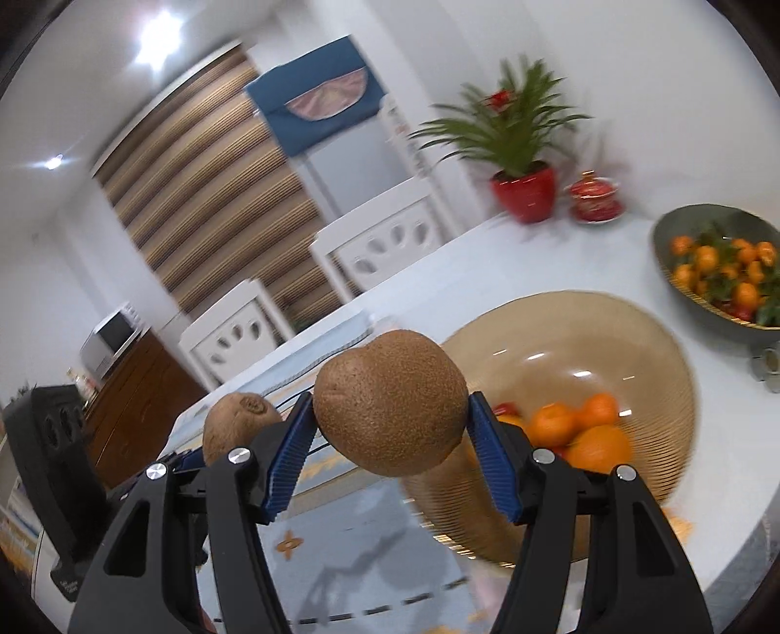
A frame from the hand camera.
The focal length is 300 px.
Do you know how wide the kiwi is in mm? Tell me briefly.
It's about 58 mm across.
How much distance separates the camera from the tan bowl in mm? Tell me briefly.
It's 198 mm away.
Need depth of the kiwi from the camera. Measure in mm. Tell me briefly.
It's 99 mm away.
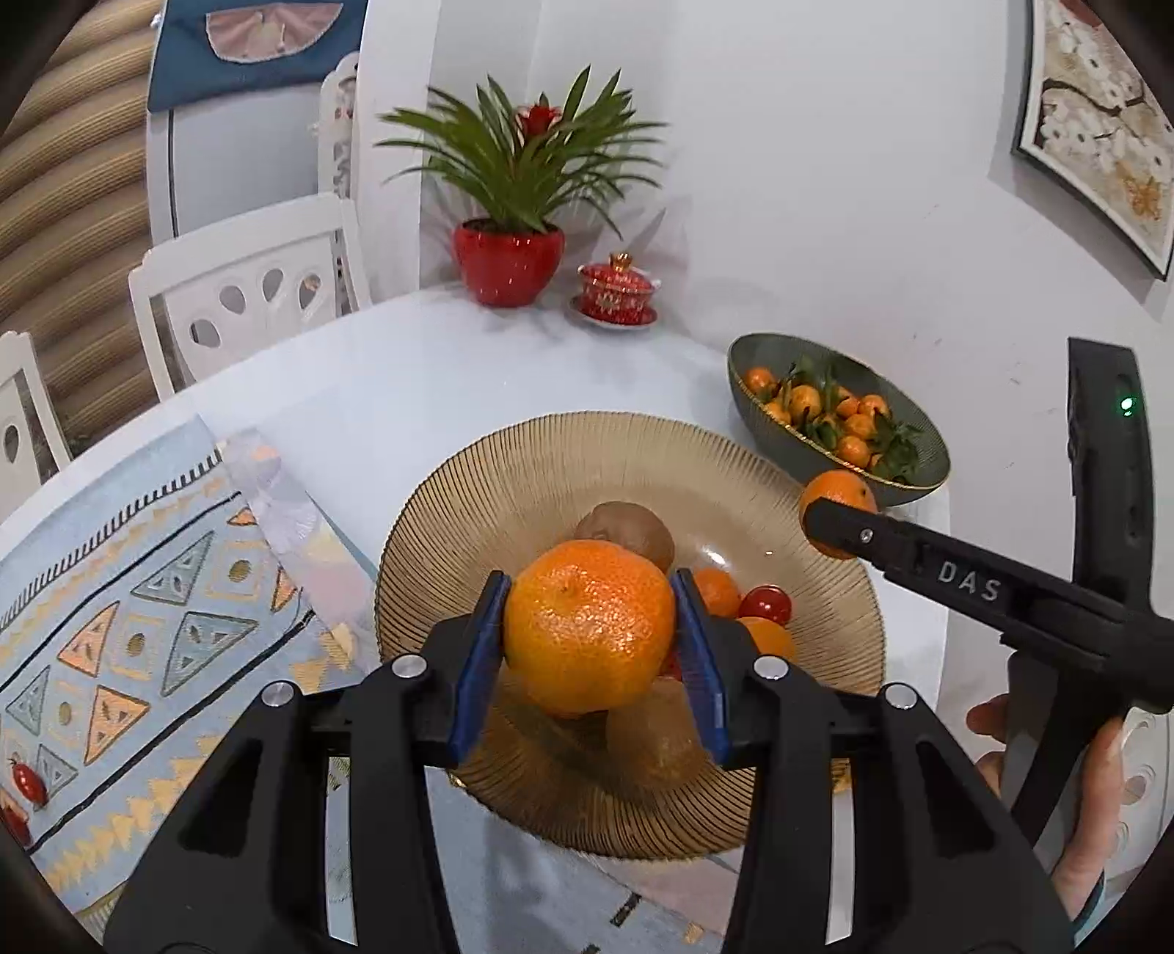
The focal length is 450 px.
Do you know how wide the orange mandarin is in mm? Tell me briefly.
It's about 40 mm across.
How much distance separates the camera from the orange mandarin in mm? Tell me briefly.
It's 94 mm away.
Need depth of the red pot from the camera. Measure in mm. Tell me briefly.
It's 527 mm away.
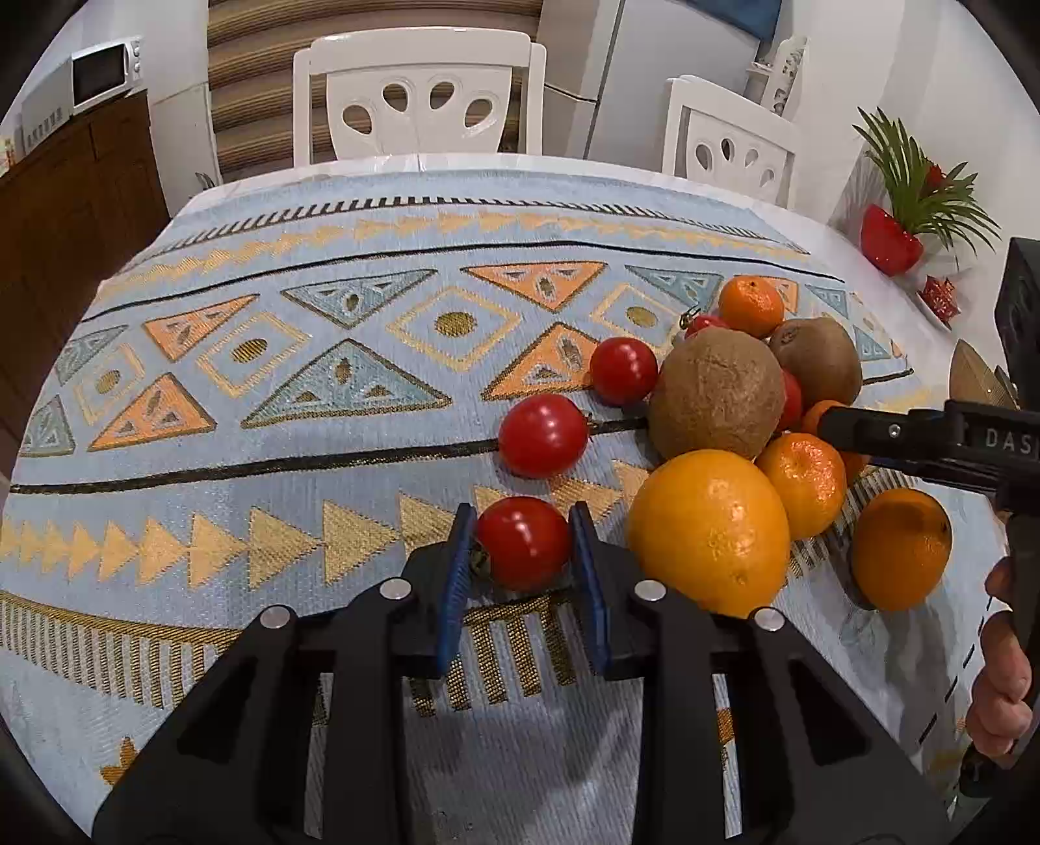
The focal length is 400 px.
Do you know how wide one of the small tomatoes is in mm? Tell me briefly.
It's about 30 mm across.
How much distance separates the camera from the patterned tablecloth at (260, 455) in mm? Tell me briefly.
It's 126 mm away.
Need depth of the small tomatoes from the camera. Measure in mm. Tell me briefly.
It's 128 mm away.
